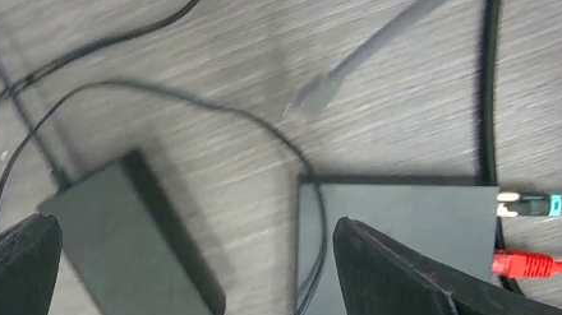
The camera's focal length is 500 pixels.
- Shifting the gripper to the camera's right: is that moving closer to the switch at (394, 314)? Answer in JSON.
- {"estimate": "yes"}
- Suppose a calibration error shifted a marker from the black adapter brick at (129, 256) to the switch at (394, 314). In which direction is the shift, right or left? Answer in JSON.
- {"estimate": "right"}
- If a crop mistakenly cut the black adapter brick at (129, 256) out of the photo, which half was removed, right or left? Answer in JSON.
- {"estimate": "left"}
